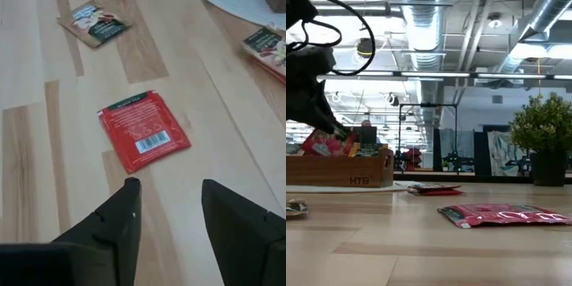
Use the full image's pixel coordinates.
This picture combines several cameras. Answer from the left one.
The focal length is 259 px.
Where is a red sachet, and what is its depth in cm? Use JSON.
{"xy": [143, 131], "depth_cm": 24.1}
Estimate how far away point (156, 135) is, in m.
0.240
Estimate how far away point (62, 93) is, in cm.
26.9
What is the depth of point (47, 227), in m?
0.200
